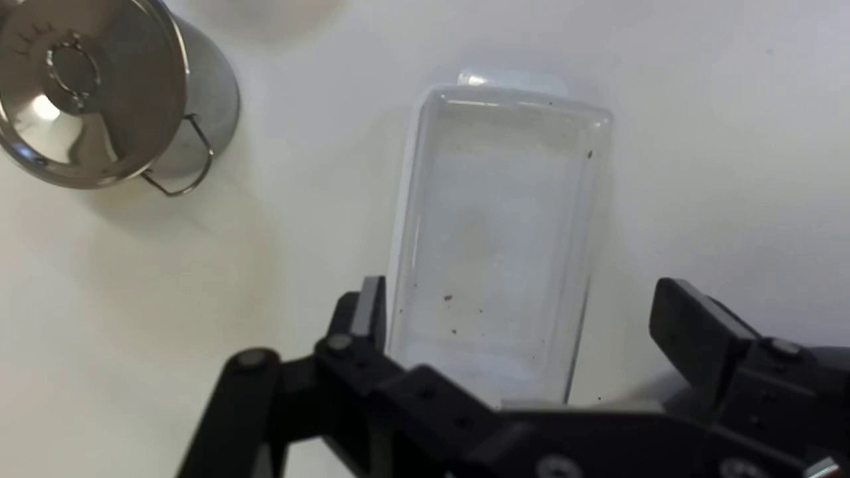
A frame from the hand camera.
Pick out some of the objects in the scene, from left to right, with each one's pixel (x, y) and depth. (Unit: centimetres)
- stainless steel pot: [94, 93]; 21.2 cm
- clear rectangular tray: [489, 274]; 27.2 cm

